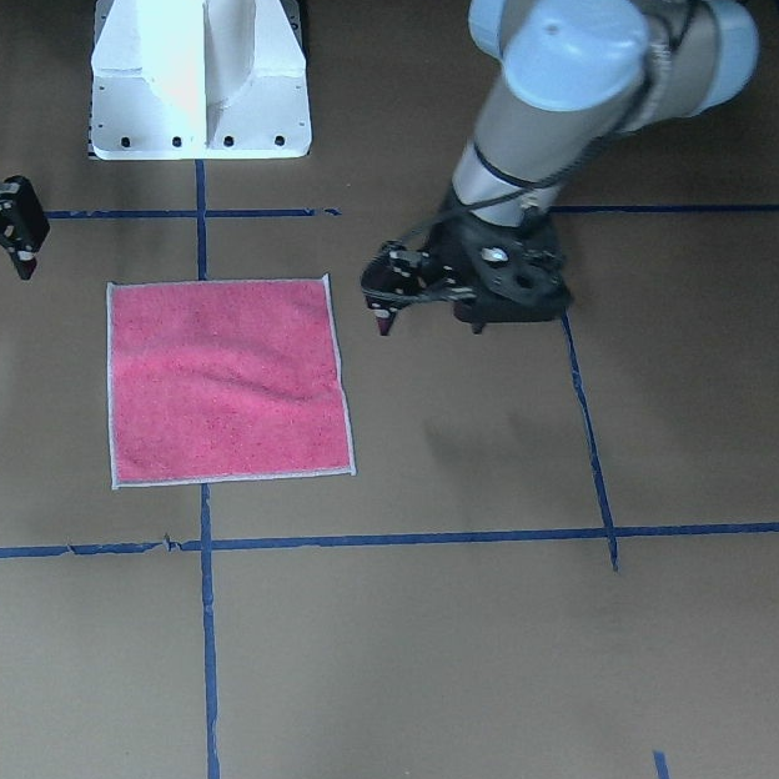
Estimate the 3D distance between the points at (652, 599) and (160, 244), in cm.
63.6
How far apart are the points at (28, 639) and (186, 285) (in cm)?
41.1
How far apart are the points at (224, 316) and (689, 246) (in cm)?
55.6
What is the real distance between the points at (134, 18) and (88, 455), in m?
0.509
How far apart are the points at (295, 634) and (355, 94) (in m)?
0.678
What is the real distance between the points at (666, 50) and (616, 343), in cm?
43.6
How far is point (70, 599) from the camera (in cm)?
81.0
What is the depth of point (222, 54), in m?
0.981
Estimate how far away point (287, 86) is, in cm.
106.5
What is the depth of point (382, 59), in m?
1.117
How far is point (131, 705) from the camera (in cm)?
77.1
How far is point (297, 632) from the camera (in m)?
0.808
